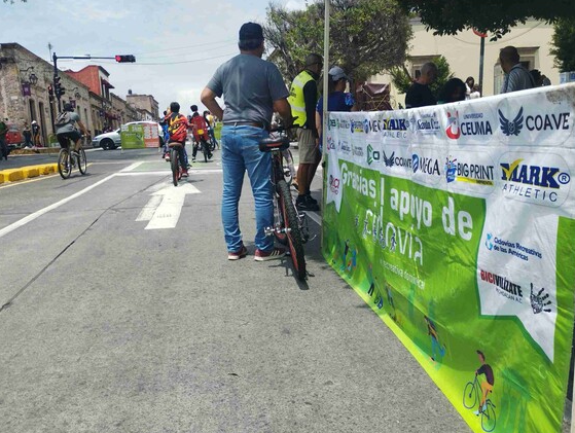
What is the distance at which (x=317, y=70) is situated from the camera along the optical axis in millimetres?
6705

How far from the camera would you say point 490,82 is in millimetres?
34521

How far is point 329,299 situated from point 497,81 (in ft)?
101

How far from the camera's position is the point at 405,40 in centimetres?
2978

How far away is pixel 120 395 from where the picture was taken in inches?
105

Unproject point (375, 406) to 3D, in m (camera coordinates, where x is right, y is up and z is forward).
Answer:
(0.41, -0.89, 2.53)

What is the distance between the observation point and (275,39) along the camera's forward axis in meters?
30.7

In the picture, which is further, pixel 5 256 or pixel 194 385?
pixel 5 256

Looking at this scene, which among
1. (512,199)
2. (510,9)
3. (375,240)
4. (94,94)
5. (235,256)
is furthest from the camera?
(94,94)

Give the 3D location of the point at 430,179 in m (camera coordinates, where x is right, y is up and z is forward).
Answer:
(0.75, 0.19, 2.82)

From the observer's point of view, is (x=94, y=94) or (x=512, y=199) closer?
(x=512, y=199)

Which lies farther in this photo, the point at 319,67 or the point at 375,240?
the point at 319,67

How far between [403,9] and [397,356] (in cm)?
778

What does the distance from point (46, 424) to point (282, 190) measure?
278 centimetres

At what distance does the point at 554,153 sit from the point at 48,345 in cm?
296

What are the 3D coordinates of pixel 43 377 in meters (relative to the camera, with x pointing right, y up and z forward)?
(-1.31, -0.87, 2.87)

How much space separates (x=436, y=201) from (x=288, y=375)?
47.0 inches

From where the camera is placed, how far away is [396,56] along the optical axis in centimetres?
3009

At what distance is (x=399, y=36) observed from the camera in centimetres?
2912

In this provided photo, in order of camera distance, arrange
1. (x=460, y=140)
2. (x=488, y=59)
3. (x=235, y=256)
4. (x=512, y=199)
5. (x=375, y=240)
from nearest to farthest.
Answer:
(x=512, y=199)
(x=460, y=140)
(x=375, y=240)
(x=235, y=256)
(x=488, y=59)

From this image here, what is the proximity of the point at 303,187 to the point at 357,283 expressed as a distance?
3294 millimetres

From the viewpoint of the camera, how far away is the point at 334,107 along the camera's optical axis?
6.55m

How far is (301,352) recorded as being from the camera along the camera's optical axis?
3.13 meters
